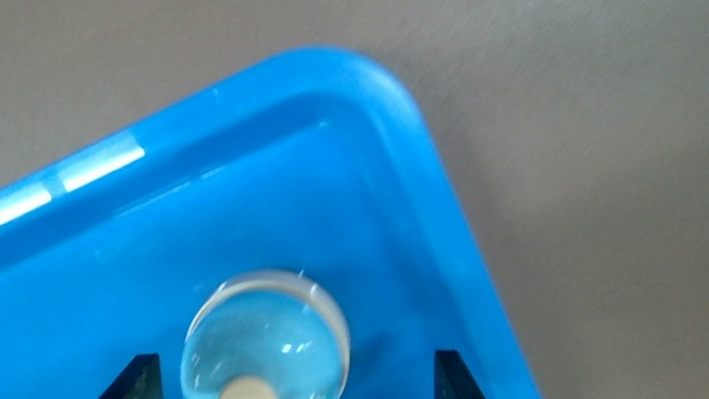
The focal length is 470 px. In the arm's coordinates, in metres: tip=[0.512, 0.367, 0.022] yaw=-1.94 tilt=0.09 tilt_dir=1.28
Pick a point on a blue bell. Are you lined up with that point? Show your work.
Blue bell: pixel (265, 374)
Where the gripper would land: (297, 359)
Gap right in the image: about -0.010 m
Gap up in the image: about -0.002 m
Image right, in the arm's axes = (cos(yaw), sin(yaw)) = (cos(-1.94), sin(-1.94)) = (-0.361, -0.933)
Image up, in the arm's axes = (-sin(yaw), cos(yaw)) = (0.933, -0.361)
Move = gap right * image right + gap up * image up = -0.010 * (-0.361, -0.933) + (-0.002) * (0.933, -0.361) = (0.002, 0.010) m
Goal = tip + move = (0.512, 0.367) + (0.002, 0.010) = (0.514, 0.377) m
Length of the move = sqrt(0.002^2 + 0.010^2) = 0.010 m
Lined up (within 0.02 m)? 0.010 < 0.02, so yes
